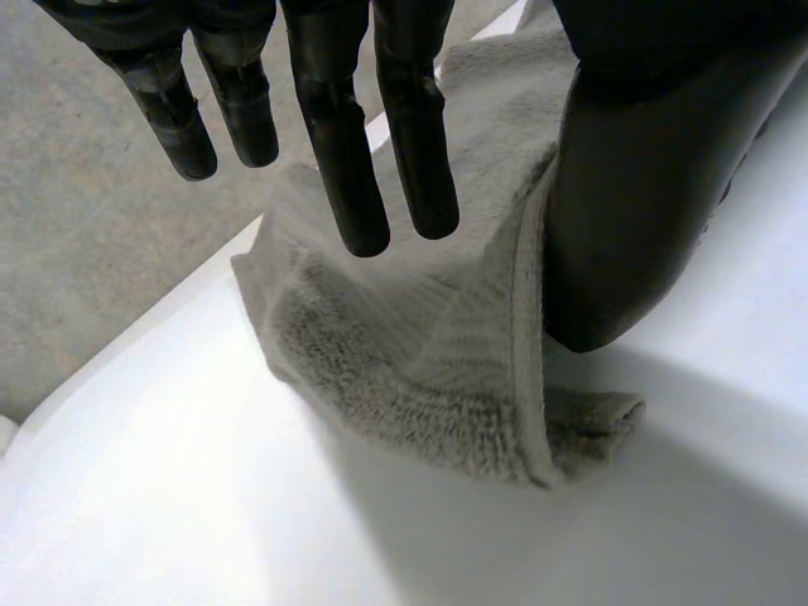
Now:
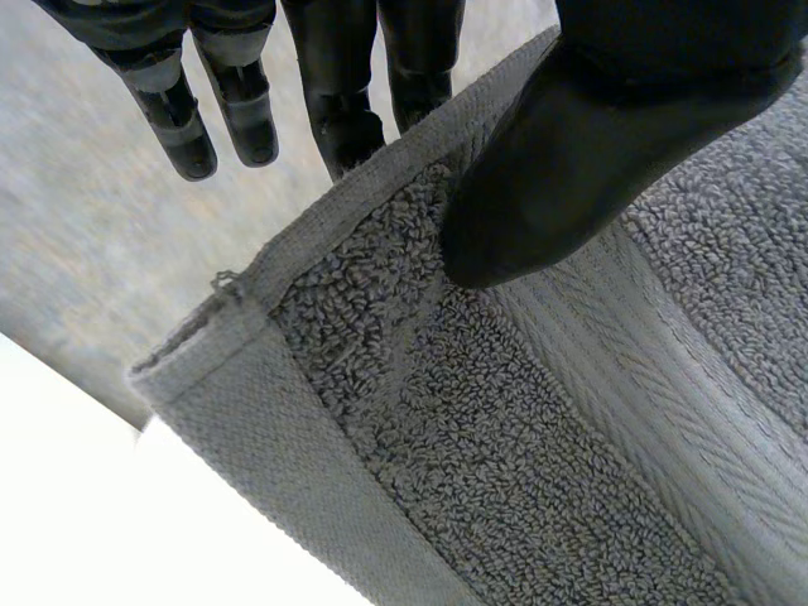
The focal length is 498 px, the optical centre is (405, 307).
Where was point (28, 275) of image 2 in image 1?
out of view
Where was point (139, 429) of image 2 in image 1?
[20, 423]
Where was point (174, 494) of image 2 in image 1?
[22, 480]
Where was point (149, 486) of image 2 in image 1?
[2, 476]
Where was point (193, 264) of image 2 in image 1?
[80, 243]
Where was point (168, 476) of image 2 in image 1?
[23, 463]
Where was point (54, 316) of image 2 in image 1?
out of view
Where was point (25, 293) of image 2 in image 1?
out of view
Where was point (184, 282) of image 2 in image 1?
[70, 262]
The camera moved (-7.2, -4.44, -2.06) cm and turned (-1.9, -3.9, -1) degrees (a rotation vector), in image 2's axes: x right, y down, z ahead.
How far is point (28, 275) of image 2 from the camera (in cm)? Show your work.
Match in image 1: out of view, so can't triangulate
Depth ≈ 53.9 cm
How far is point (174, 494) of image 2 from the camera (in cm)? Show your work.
Match in image 1: (22, 480)
Lens distortion: small
With the camera's turn undone = (22, 480) rotated by (1.9, 3.9, 1) degrees = (74, 448)
Disparity in x = 74 - 174 = -100 px
Pixels from centre = 74 - 405 = -331 px
Depth = (focal length × move right - pixels from centre × move ahead) / disparity = (498 × (-7.2) - (-331) × (-2.06)) / (-100) = (-3585.6 - 681.86) / (-100) = -4267.46 / (-100) = 42.7 cm
